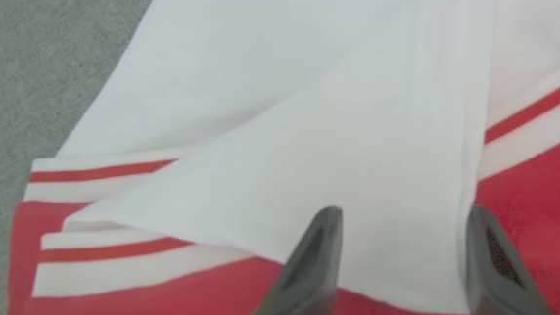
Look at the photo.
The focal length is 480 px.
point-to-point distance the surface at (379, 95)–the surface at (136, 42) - 3.7 inches
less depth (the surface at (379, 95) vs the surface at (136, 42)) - the surface at (379, 95)
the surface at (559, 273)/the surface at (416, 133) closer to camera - the surface at (559, 273)
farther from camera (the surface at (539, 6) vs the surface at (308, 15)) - the surface at (308, 15)
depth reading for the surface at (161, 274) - 5.1 inches
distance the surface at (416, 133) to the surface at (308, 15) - 2.4 inches
